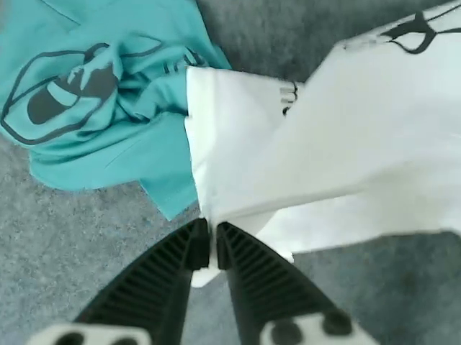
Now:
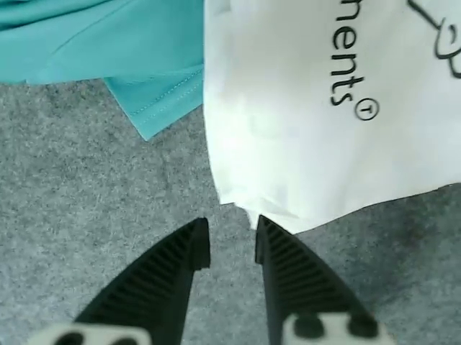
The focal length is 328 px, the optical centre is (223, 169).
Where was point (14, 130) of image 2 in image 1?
[76, 222]
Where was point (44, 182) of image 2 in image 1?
[96, 260]
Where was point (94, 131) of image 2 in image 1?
[133, 218]
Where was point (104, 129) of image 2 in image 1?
[139, 215]
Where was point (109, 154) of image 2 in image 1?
[143, 234]
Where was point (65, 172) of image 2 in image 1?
[111, 251]
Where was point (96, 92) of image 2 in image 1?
[134, 189]
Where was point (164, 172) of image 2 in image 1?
hidden
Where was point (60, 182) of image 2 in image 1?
[108, 260]
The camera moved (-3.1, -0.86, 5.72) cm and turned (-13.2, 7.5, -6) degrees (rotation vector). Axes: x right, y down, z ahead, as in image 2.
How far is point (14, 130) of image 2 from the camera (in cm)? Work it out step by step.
In image 1: (76, 222)
Lens distortion: small
Corrected for the turn = (76, 222) rotated by (13.2, -7.5, 6) degrees = (21, 128)
Disparity in x = 21 - 14 = 7 px, too small to triangulate
Estimated depth ≈ 20.4 cm
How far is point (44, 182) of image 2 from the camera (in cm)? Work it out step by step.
In image 1: (96, 260)
Lens distortion: small
Corrected for the turn = (96, 260) rotated by (13.2, -7.5, 6) degrees = (43, 169)
Disparity in y = 169 - 182 = -13 px
Pixels from centre = 169 - 169 = 0 px
Depth = (focal length * move down - pixels from centre * move ahead) / disparity = (328 * (-0.86) - 0 * 5.72) / (-13) = (-282.08 - 0) / (-13) = -282.08 / (-13) = 21.7 cm
